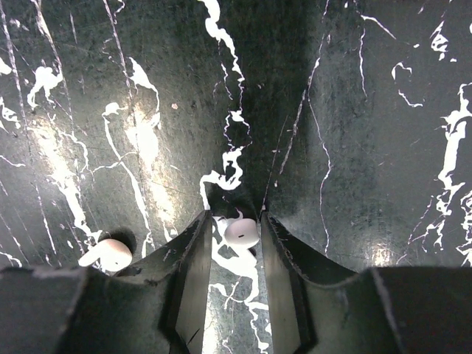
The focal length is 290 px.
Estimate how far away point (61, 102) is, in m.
0.129
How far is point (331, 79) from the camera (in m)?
0.124
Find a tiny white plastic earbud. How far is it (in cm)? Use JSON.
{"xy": [115, 256], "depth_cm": 15.2}
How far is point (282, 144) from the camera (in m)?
0.136
